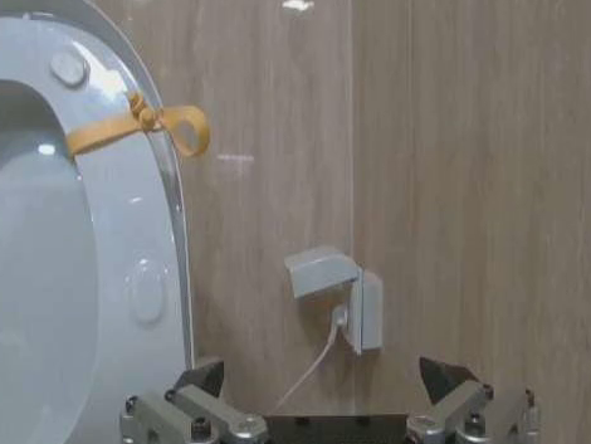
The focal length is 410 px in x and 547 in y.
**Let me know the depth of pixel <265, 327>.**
763 mm

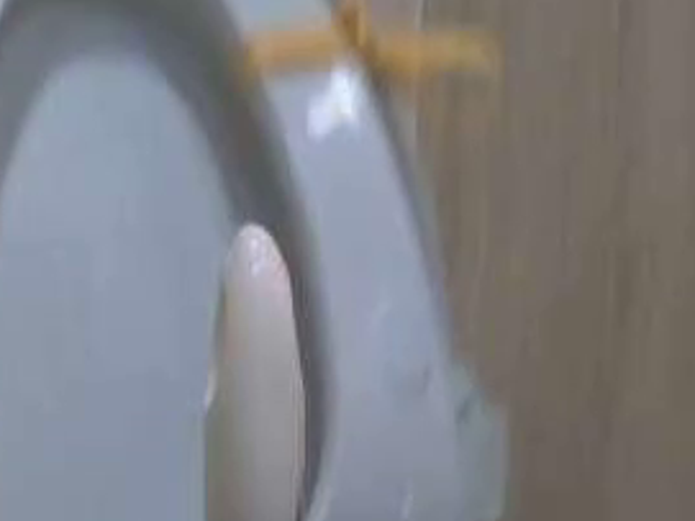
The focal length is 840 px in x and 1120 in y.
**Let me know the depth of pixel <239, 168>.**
525 mm

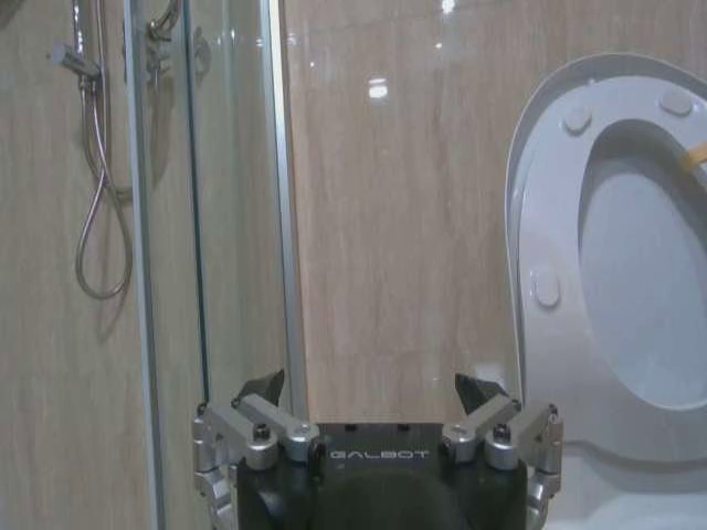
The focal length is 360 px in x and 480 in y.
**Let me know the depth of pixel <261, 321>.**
728 mm

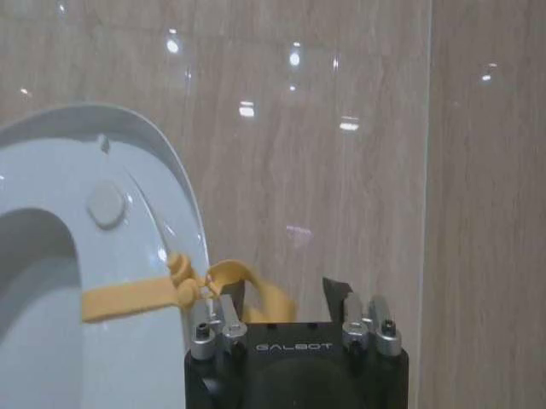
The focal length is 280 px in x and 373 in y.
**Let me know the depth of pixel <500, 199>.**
397 mm

